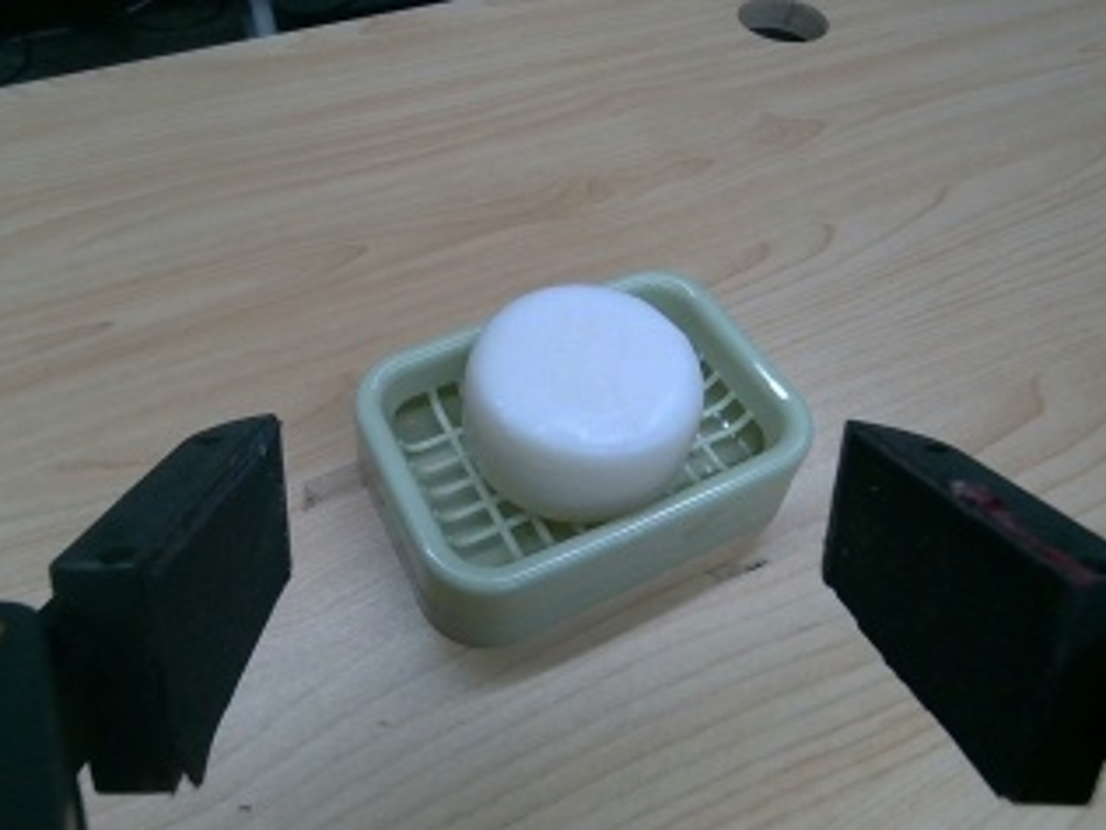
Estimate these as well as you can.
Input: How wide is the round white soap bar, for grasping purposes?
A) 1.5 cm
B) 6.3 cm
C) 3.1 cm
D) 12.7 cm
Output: B
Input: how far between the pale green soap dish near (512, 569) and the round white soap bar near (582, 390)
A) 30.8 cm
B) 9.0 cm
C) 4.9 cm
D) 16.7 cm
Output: C
